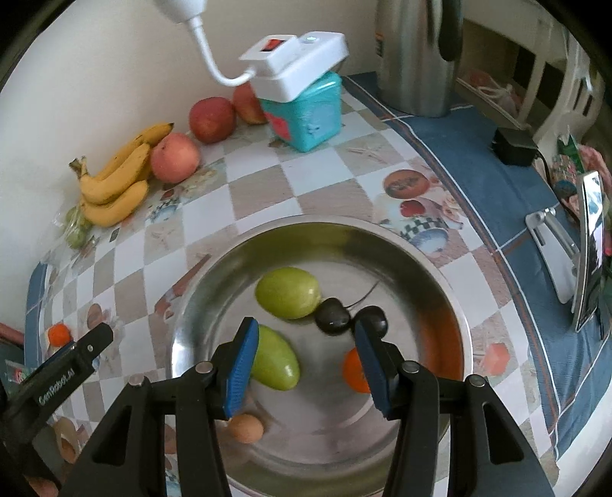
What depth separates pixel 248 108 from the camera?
0.882ft

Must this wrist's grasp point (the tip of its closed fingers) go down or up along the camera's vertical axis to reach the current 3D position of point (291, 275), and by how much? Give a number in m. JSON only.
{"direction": "up", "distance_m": 0.028}

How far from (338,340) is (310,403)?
56mm

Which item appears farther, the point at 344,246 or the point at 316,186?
the point at 316,186

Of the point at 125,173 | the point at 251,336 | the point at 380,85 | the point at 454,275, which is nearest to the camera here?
the point at 251,336

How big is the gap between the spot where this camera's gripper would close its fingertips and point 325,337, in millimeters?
56

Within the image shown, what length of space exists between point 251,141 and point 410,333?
0.300 meters

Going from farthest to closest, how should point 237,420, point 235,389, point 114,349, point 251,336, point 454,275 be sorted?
1. point 114,349
2. point 454,275
3. point 237,420
4. point 251,336
5. point 235,389

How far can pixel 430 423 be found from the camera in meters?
0.047

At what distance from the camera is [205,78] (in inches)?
10.51

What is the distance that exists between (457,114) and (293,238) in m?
0.335

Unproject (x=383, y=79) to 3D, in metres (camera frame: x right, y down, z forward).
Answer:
(0.115, -0.270, 0.254)

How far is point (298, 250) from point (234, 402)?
5.58 inches

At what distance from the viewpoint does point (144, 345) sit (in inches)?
7.93

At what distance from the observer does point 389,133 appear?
25.1 cm

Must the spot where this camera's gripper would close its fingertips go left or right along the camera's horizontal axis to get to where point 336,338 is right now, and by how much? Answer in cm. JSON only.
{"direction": "right", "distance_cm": 2.3}

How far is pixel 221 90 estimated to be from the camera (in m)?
0.296

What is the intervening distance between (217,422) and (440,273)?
21.3 cm

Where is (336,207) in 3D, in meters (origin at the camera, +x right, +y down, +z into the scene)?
(0.030, -0.053, 0.220)

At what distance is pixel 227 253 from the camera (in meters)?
0.185

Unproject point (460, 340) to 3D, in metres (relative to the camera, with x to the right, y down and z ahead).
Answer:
(0.107, 0.053, 0.129)

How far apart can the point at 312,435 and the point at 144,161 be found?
381 mm

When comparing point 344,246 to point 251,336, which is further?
point 344,246

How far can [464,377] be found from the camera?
11.8 cm

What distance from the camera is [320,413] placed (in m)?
0.156

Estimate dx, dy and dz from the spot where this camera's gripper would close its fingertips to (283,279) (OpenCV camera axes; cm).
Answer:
(-1.7, -2.5, 3.9)

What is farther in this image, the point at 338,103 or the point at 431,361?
the point at 338,103
